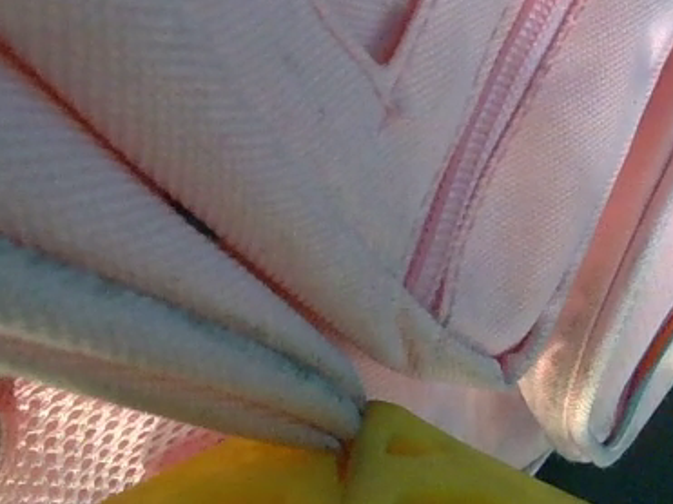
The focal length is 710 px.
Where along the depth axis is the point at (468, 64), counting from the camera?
around 0.09 metres

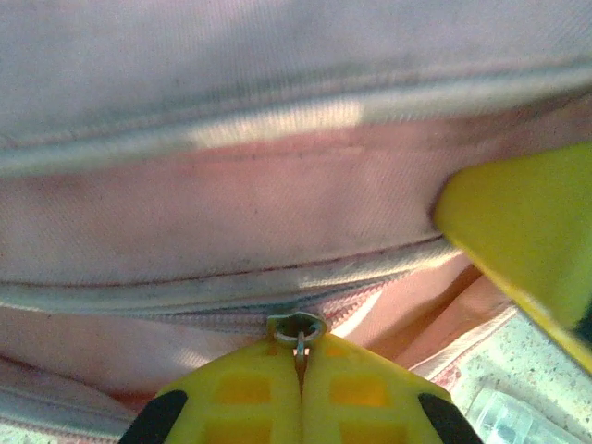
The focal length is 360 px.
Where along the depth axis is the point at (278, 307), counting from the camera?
around 0.08 metres

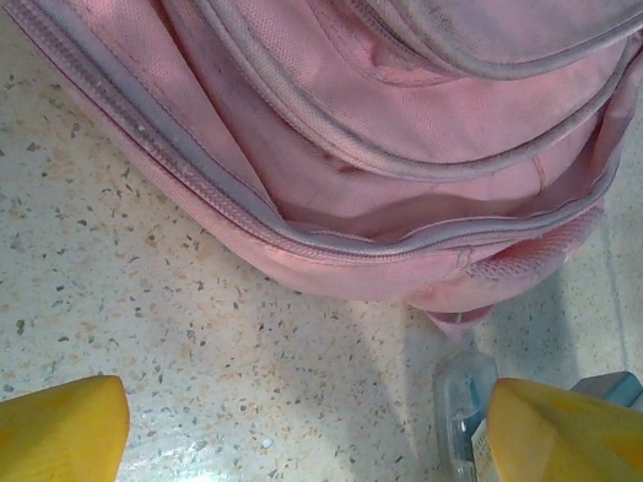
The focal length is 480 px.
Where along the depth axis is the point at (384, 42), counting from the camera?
around 0.13 metres

